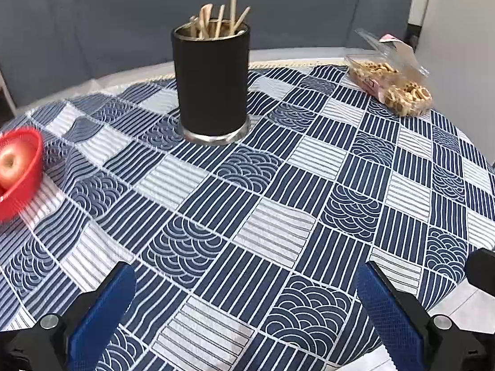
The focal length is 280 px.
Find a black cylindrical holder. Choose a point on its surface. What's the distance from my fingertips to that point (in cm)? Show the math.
Where the fingertips would meet: at (246, 259), depth ≈ 13.1 cm
Black cylindrical holder: at (211, 80), depth ≈ 33.3 cm
Forward = object depth - fingertip depth = 33.3 - 13.1 = 20.2 cm
Right of the fingertips ≈ -4.5 cm
Down from the fingertips ≈ -17.1 cm
Distance = √(forward² + right² + down²) = √(20.2² + (-4.5)² + (-17.1)²) = 26.8 cm
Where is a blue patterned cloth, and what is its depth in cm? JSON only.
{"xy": [255, 218], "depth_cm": 32.5}
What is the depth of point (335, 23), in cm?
64.1
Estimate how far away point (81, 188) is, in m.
0.34
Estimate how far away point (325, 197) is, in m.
0.35
